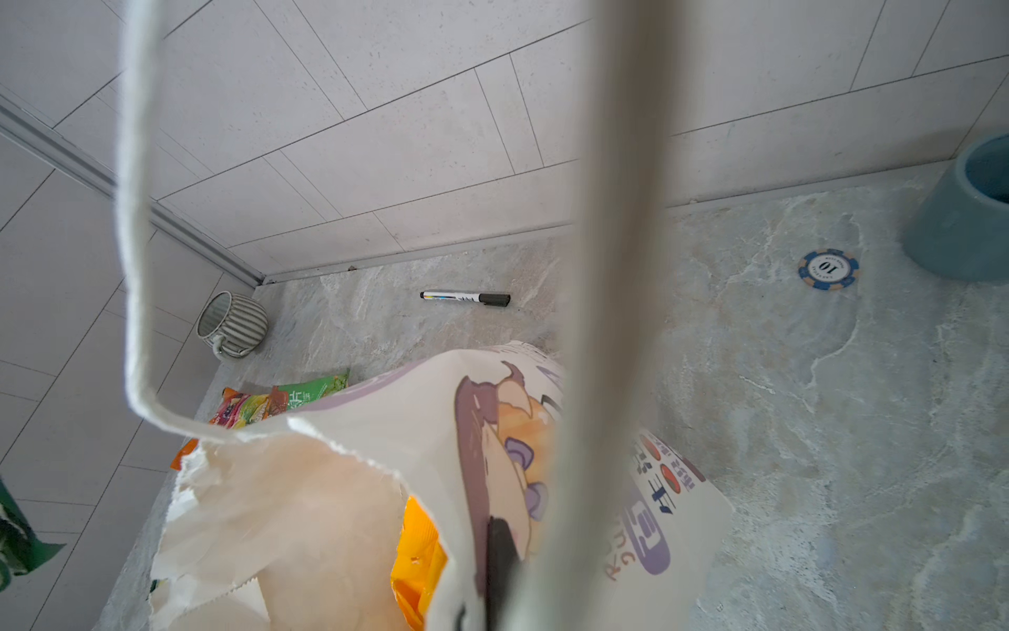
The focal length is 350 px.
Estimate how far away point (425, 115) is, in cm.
39.5
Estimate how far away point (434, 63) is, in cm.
34.8
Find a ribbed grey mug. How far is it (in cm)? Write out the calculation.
Position in the image: (233, 323)
Opposite edges: (210, 300), (254, 347)
Span in the image = sqrt((254 - 210)^2 + (347 - 300)^2) = 64 px
Actual span ≈ 11.6 cm
Distance from the camera = focal length * actual span / span in the image = 350 * 11.6 / 64 = 63.4 cm
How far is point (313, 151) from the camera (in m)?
0.466
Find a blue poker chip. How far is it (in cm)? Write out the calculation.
Position in the image: (828, 268)
Opposite edges: (829, 248), (829, 290)
Span in the image = 290 - 248 = 42 px
Actual span ≈ 3.8 cm
Distance from the camera = focal length * actual span / span in the image = 350 * 3.8 / 42 = 31.7 cm
